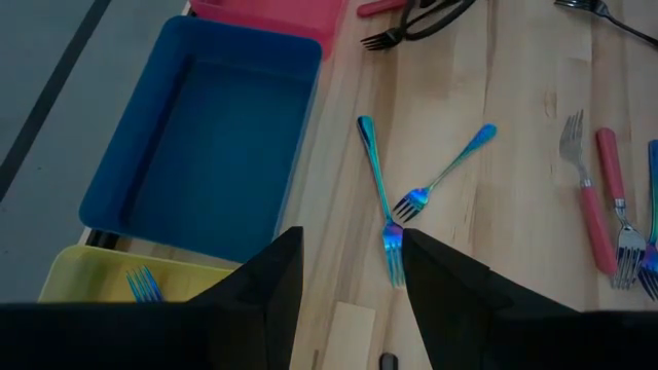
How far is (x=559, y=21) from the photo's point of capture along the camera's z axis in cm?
46.6

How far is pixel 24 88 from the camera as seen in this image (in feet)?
4.513

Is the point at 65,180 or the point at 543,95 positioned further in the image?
the point at 65,180

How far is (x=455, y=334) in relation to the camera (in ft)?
0.239

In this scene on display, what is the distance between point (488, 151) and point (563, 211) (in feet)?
0.354

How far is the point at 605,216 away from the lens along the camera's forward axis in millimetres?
381

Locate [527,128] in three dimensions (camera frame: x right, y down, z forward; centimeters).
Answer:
(24.7, -7.4, 41.5)

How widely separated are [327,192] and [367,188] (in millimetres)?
47

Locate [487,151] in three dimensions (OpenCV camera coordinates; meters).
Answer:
(0.191, -0.045, 0.404)

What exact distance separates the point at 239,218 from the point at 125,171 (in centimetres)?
12.8

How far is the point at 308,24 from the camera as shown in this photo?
18.05 inches

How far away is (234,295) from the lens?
61 millimetres

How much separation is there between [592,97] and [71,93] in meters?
1.737

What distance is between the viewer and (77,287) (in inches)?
12.62

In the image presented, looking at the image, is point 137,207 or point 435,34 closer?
point 137,207

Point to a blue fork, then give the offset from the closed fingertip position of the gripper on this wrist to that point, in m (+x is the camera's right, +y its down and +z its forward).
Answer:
(145, 283), offset (-0.204, 0.080, 0.236)

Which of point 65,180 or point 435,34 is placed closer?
point 435,34

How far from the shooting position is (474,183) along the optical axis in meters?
0.392
